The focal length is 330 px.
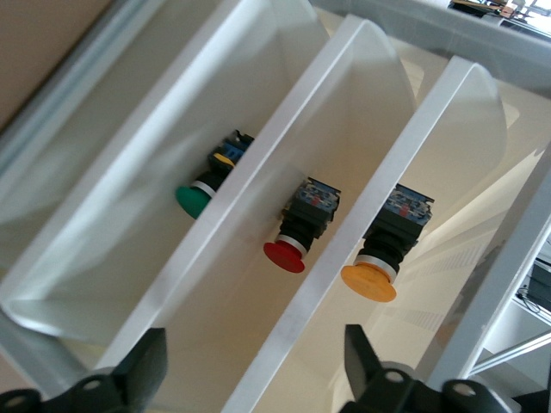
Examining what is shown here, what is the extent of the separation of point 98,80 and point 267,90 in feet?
0.40

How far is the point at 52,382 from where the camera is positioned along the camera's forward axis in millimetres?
165

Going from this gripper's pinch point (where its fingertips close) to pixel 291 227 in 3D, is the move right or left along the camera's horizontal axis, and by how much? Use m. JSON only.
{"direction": "right", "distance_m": 0.020}

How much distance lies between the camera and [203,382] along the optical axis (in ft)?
0.75

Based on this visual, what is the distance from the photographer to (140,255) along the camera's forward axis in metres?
0.25

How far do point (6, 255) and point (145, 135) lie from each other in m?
0.12

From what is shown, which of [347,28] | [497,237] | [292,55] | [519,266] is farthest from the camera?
[292,55]

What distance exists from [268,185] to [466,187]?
0.17m

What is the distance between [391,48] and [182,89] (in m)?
0.13

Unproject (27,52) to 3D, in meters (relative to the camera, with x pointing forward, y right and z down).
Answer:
(0.204, -0.154, -0.097)

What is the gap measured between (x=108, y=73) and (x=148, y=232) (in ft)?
0.37

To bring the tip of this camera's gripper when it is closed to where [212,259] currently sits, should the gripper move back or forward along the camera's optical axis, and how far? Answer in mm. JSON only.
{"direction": "forward", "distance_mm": 33}

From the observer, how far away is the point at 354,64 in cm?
21.2

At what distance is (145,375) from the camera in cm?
12.8

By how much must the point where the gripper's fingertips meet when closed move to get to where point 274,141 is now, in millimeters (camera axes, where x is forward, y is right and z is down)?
(17, 8, -99)

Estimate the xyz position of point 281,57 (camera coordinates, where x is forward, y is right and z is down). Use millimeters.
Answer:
(254, 2, -117)

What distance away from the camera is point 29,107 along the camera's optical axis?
217 millimetres

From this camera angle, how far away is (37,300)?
191 mm

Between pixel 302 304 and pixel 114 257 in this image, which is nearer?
pixel 302 304

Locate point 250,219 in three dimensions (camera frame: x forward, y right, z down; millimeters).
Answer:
(216, -18, 6)

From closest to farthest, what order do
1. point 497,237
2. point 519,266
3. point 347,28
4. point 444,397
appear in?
point 444,397
point 519,266
point 497,237
point 347,28

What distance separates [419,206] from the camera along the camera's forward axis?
234 millimetres

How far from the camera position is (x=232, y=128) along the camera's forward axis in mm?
259

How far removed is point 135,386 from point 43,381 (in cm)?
8.1

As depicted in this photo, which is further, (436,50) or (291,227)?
(291,227)

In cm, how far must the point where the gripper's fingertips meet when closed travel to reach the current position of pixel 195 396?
8.3

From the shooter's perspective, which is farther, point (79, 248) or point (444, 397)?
point (79, 248)
